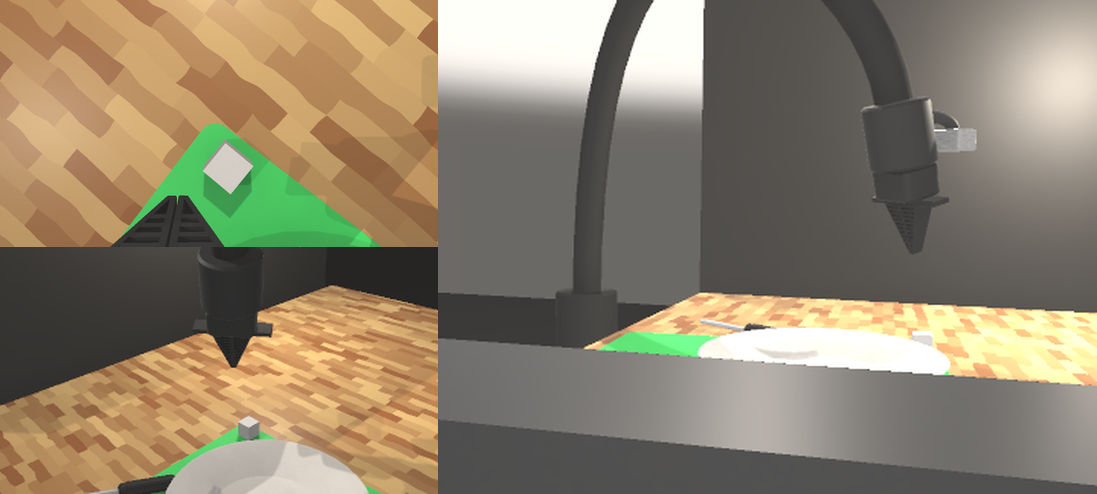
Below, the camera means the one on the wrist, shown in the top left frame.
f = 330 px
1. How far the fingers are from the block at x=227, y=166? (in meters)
0.089
